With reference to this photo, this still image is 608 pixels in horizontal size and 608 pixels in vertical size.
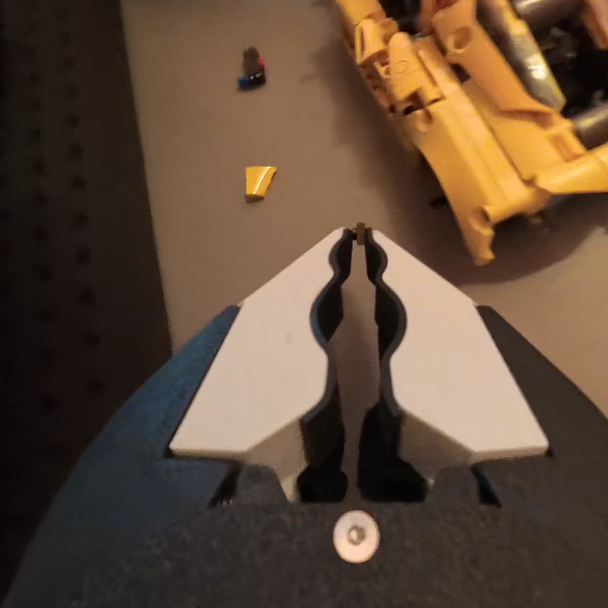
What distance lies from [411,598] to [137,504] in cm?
4.1

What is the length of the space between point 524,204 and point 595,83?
0.057 metres

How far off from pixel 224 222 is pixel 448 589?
0.636ft

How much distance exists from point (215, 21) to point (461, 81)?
185 mm

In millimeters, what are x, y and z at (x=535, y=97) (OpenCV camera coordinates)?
(82, -74, 118)

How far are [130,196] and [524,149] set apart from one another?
0.646 ft

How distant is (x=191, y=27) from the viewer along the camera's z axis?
0.249 meters

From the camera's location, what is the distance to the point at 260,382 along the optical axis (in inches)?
3.14

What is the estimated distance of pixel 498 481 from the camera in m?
0.058

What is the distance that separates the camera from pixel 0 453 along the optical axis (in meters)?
0.199

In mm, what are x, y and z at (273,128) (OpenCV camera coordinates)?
(-15, -102, 215)

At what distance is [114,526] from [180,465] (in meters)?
0.011

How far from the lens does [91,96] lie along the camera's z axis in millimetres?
233

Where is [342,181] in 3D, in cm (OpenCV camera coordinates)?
(2.2, -6.6, 19.6)

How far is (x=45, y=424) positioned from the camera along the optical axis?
0.640 feet

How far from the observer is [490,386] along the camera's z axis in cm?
7.1

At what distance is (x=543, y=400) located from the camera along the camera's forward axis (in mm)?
67

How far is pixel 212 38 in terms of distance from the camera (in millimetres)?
242
